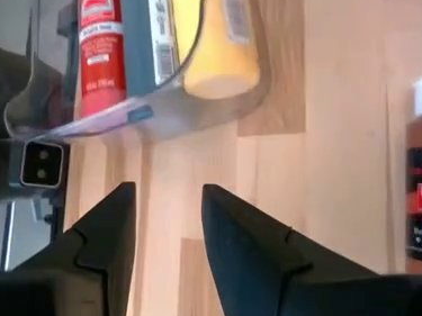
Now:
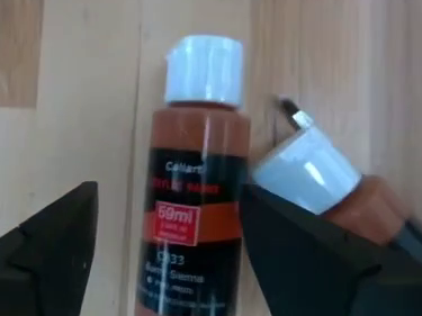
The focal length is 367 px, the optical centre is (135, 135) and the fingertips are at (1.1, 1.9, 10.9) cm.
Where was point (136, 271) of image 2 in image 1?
[403, 236]
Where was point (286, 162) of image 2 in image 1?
out of view
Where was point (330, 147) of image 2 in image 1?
out of view
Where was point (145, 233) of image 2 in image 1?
[409, 207]
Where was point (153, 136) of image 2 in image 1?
[408, 140]
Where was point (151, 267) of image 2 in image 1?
[419, 230]
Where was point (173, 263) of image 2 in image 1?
out of view
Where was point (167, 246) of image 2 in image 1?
out of view
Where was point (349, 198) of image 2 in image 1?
out of view
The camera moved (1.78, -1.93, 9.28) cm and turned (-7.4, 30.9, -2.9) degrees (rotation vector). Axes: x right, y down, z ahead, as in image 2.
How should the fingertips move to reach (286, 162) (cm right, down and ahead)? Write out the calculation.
Same point in image 1: out of view, so can't triangulate
Estimated depth ≈ 11.0 cm
Right of the camera = (x - centre x) · depth / focal length = (286 - 135) · 11.0 / 367 = 4.5 cm
Down from the camera = (y - centre y) · depth / focal length = (162 - 135) · 11.0 / 367 = 0.8 cm
From the fingertips = (right, down, depth) - fingertips = (4.5, 0.8, 11.0) - (1.1, 1.9, 10.9) = (3.4, -1.1, 0.1) cm
Between the fingers? maybe
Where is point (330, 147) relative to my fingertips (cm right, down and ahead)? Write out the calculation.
Same point in image 1: out of view, so can't triangulate
Estimated depth ≈ 11.2 cm
Right of the camera = (x - centre x) · depth / focal length = (330 - 135) · 11.2 / 367 = 6.0 cm
Down from the camera = (y - centre y) · depth / focal length = (147 - 135) · 11.2 / 367 = 0.4 cm
From the fingertips = (right, down, depth) - fingertips = (6.0, 0.4, 11.2) - (1.1, 1.9, 10.9) = (4.9, -1.5, 0.3) cm
Between the fingers? maybe
